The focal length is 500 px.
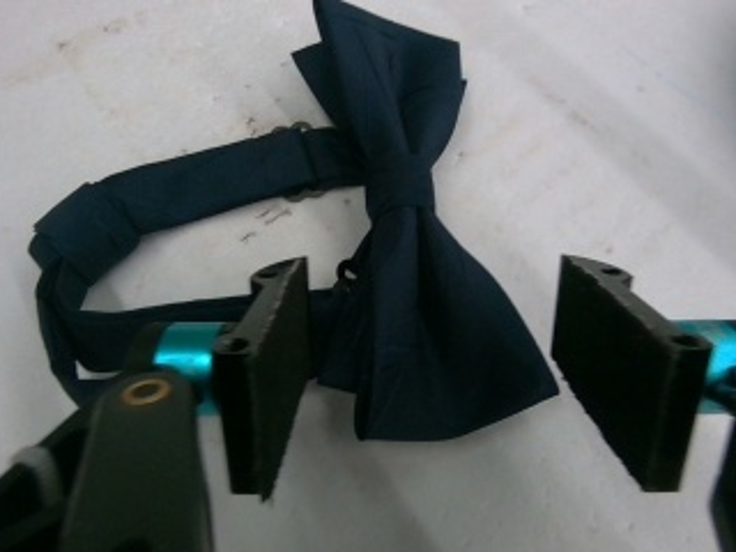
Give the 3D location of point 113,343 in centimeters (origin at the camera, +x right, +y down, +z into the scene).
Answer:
(-4.9, 1.3, 9.8)

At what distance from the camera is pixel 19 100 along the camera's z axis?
15.6cm

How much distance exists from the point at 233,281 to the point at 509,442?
7.8 centimetres

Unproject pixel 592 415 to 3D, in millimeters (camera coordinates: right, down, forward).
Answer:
(39, 24, 86)

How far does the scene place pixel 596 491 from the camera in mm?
110

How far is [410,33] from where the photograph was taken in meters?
0.143

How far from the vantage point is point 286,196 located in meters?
0.142

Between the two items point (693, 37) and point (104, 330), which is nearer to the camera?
point (104, 330)

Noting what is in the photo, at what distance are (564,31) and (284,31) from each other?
0.100 metres

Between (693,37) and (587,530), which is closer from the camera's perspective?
(587,530)

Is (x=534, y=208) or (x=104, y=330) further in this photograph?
(x=534, y=208)

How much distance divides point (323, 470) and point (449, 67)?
111 millimetres

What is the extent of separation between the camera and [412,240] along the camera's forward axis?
9.9cm

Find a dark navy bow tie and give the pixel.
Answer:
(417, 286)

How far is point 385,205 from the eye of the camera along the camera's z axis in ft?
0.336

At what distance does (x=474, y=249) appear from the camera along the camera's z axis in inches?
5.35

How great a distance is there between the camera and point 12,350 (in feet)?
0.397

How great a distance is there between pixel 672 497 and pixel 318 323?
0.088 meters
